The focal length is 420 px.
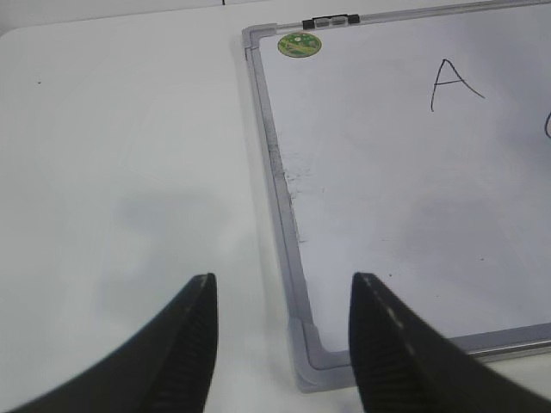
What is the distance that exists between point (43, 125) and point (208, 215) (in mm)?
243

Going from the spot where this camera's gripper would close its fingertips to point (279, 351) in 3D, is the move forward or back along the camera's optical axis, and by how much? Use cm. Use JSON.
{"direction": "forward", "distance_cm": 19.8}

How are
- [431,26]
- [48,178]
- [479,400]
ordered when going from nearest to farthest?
[479,400] < [48,178] < [431,26]

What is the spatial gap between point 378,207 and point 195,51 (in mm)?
333

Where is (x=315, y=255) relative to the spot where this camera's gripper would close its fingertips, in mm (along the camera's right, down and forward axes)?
(31, 19, 239)

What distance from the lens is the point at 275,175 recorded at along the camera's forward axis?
417 mm

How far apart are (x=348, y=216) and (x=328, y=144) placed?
90 millimetres

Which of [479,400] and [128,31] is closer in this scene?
[479,400]

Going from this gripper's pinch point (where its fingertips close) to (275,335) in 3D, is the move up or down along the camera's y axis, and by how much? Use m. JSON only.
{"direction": "down", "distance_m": 0.074}

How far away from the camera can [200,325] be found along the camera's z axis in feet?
0.318

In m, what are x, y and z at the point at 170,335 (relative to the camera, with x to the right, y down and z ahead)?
(-0.021, 0.028, 0.084)

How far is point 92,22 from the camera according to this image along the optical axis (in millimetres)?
617

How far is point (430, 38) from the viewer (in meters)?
0.535

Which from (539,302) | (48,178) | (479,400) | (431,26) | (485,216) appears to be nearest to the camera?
(479,400)

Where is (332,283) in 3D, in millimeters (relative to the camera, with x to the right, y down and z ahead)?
(46, 74, 343)

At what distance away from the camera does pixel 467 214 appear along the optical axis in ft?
1.234

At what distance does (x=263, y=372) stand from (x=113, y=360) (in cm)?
25.5

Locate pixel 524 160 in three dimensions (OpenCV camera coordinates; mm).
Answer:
(239, -31, 411)

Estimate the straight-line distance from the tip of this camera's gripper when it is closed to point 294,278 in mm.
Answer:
231

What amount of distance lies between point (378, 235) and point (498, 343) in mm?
117

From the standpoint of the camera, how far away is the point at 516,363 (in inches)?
12.01

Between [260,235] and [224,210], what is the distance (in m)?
0.046

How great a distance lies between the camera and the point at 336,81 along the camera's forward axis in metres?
0.494

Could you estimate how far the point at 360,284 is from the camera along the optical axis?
0.109m

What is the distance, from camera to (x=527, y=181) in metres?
0.395

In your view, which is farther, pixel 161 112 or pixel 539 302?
pixel 161 112

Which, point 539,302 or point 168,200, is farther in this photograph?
point 168,200
